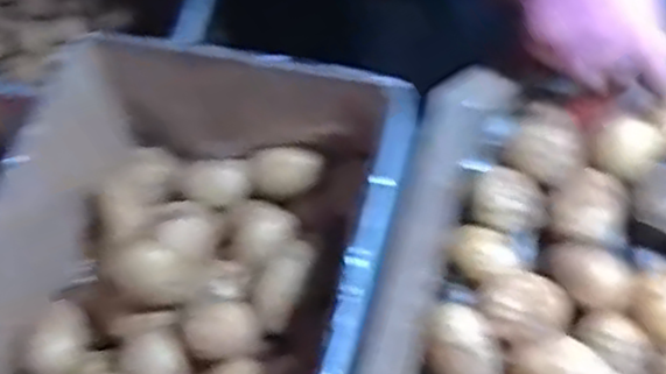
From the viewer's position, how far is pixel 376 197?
0.610 meters

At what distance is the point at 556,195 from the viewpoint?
24.81 inches

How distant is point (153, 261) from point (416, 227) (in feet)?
0.632

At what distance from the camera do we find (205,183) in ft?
2.577

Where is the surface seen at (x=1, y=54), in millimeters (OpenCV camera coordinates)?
(-343, -139, 987)

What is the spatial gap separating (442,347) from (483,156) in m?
0.168

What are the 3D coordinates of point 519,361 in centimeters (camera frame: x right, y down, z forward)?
(11.7, 11.0, 56.3)

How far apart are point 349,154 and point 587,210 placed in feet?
0.679

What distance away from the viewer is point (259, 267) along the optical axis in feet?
2.302

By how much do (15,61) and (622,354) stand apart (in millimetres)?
696

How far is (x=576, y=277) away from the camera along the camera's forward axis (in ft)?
1.952

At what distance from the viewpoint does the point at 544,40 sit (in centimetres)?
61.0

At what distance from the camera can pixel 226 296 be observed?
68.4 cm

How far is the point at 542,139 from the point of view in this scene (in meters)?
0.666

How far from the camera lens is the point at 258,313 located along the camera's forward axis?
0.678 meters

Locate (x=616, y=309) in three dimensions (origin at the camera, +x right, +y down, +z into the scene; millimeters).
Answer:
(186, 81, 586)
